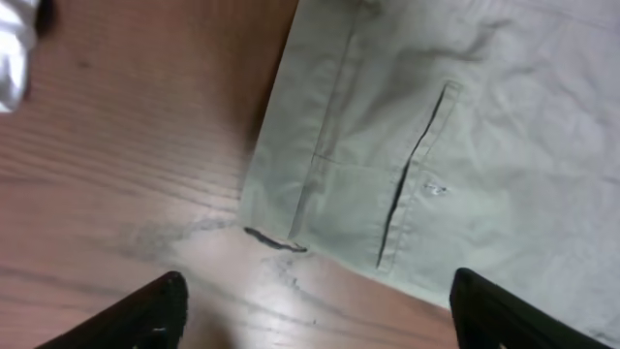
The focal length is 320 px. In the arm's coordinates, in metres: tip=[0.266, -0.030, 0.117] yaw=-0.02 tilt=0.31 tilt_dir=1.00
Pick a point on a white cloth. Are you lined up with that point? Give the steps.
White cloth: at (15, 32)
Going straight down, the gripper lands at: (280, 187)
Offset right in the picture ≈ -0.134 m
Offset up in the picture ≈ 0.089 m
Picture right, in the arm's axes = (cos(yaw), sin(yaw)) = (cos(-0.02), sin(-0.02)) = (1.000, -0.020)
Picture up, in the arm's axes = (-sin(yaw), cos(yaw)) = (0.020, 1.000)
Move = offset right × picture right + offset up × picture up = -0.134 × (1.000, -0.020) + 0.089 × (0.020, 1.000) = (-0.132, 0.092) m
New position = tip + move = (0.266, -0.030) + (-0.132, 0.092) = (0.134, 0.062) m
Length of the move = √((-0.132)² + 0.092²) = 0.161 m
Lined up (within 0.02 m)? 0.161 ≥ 0.02, so no
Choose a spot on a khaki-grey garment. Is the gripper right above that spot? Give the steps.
Khaki-grey garment: at (436, 168)
Going straight down, the gripper lands at: (280, 187)
Offset right in the picture ≈ 0.116 m
Offset up in the picture ≈ 0.011 m
Picture right, in the arm's axes = (cos(yaw), sin(yaw)) = (cos(-0.02), sin(-0.02)) = (1.000, -0.020)
Picture up, in the arm's axes = (-sin(yaw), cos(yaw)) = (0.020, 1.000)
Move = offset right × picture right + offset up × picture up = 0.116 × (1.000, -0.020) + 0.011 × (0.020, 1.000) = (0.116, 0.009) m
New position = tip + move = (0.266, -0.030) + (0.116, 0.009) = (0.382, -0.021) m
Length of the move = √(0.116² + 0.009²) = 0.116 m
Lined up (within 0.02 m)? 0.116 ≥ 0.02, so no
